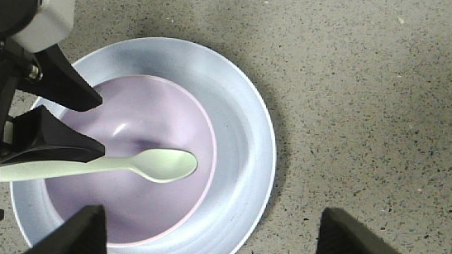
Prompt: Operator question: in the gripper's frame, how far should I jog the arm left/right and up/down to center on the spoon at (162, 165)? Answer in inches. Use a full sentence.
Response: Aligning the claw with the spoon at (162, 165) in gripper coordinates takes 1.6 in left and 2.9 in down.

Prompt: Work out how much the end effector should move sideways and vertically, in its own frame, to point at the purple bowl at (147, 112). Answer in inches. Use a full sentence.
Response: In the tool frame, pointing the fingers straight at the purple bowl at (147, 112) calls for a shift of 2.2 in left and 1.5 in down.

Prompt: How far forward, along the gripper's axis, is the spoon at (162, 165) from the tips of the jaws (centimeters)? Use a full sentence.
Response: The fingertips would come level with the spoon at (162, 165) after a forward move of 20.0 cm.

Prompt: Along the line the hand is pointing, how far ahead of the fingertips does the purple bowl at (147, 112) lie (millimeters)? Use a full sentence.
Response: The forward distance from the fingertips along the tool axis to the purple bowl at (147, 112) is 234 mm.

